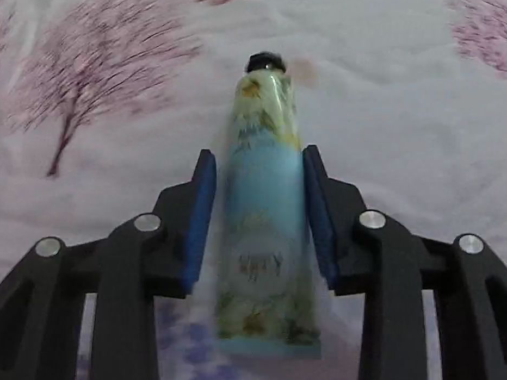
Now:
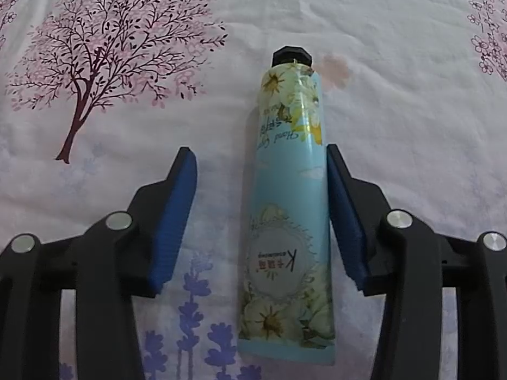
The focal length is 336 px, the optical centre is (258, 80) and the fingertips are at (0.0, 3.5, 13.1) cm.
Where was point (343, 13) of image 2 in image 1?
[314, 13]
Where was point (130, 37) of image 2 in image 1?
[110, 56]
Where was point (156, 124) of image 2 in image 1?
[135, 137]
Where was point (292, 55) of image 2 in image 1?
[266, 60]
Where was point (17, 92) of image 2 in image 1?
[12, 117]
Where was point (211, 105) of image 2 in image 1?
[185, 115]
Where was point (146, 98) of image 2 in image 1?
[125, 113]
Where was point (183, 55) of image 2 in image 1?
[159, 69]
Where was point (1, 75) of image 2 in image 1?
out of view
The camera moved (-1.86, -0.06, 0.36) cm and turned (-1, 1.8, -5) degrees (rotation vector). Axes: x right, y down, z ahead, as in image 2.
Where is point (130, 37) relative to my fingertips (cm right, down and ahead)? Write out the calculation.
In image 1: (110, 56)
Lens distortion: too large to triangulate
Depth ≈ 16.9 cm
Right of the camera ≈ -6.8 cm
Down from the camera ≈ -2.3 cm
Offset = (right, down, depth) - fingertips = (-6.8, -2.3, 16.9) - (0.0, 3.5, 13.1) = (-6.8, -5.8, 3.8) cm
Between the fingers? no
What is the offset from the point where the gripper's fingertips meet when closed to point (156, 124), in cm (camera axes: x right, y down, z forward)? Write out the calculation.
In image 1: (135, 137)
Lens distortion: too large to triangulate
Depth ≈ 13.6 cm
Right of the camera ≈ -4.3 cm
Down from the camera ≈ 1.9 cm
Offset = (right, down, depth) - fingertips = (-4.3, 1.9, 13.6) - (0.0, 3.5, 13.1) = (-4.3, -1.6, 0.5) cm
Between the fingers? maybe
